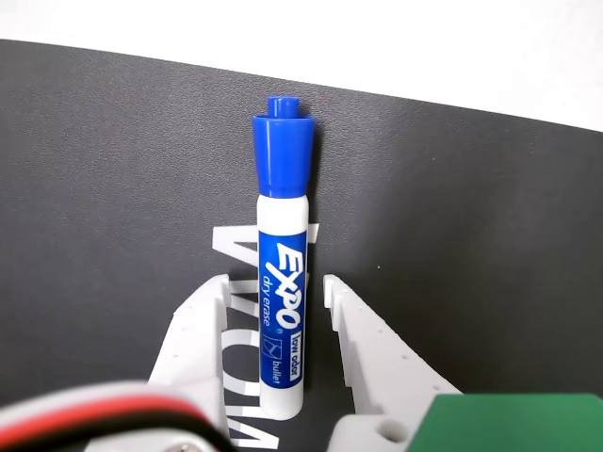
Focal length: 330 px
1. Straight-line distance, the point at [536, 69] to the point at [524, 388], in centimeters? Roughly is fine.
13
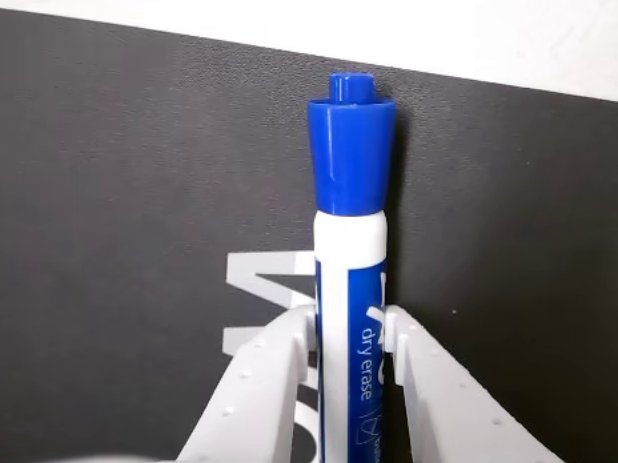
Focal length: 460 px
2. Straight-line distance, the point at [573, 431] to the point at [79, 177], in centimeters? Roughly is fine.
16
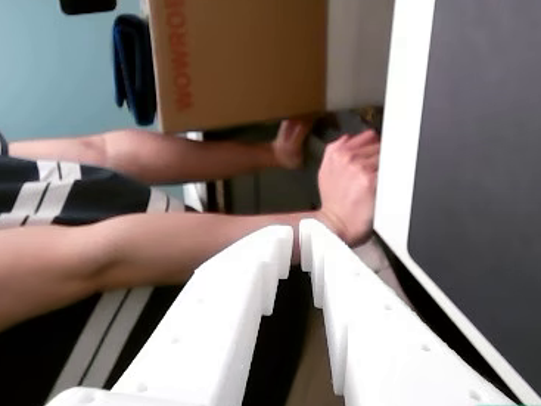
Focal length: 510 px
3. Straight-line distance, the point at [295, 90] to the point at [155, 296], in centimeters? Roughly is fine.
39
